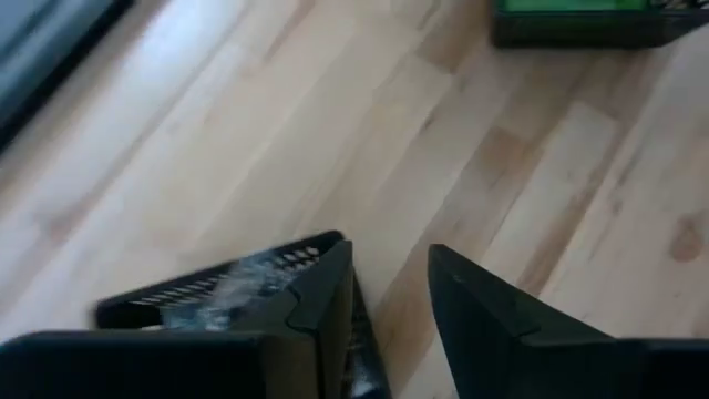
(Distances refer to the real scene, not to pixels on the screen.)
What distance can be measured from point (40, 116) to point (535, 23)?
15.49 inches

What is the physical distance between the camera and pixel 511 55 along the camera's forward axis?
282 millimetres

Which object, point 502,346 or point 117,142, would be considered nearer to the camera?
point 502,346

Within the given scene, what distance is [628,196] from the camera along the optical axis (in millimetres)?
253

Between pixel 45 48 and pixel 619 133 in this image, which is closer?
pixel 619 133

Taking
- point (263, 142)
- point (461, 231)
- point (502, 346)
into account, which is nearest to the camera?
point (502, 346)

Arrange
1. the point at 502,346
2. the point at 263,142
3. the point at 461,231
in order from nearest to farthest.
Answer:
1. the point at 502,346
2. the point at 461,231
3. the point at 263,142

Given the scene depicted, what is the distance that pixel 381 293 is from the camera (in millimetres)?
248

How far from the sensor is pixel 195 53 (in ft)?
0.984

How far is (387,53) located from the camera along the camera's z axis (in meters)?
0.289

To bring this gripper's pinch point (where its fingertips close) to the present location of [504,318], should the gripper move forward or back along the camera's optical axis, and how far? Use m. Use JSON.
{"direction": "back", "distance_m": 0.047}

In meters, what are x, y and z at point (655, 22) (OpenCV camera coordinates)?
(0.197, -0.119, 0.235)

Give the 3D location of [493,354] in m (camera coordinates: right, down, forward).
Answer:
(0.025, 0.028, 0.065)

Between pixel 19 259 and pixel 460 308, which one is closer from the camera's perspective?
pixel 460 308

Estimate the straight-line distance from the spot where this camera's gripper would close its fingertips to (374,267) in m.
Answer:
0.145

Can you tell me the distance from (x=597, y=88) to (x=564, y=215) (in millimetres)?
106

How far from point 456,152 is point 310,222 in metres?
0.120

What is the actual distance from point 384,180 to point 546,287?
0.438 ft

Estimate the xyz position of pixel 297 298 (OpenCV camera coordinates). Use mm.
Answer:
(-12, 19, 70)

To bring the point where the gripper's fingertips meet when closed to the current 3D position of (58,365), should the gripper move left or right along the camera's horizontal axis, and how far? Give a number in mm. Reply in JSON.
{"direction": "left", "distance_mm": 39}

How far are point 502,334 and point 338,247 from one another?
0.167 ft

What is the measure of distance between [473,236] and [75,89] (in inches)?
13.54

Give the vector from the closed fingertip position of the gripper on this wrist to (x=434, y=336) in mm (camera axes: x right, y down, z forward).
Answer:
(42, 71, 131)

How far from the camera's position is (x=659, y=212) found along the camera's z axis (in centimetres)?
24.9

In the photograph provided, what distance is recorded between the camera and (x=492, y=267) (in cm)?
24.8

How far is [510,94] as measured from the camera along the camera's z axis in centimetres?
27.5

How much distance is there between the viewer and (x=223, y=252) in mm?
261
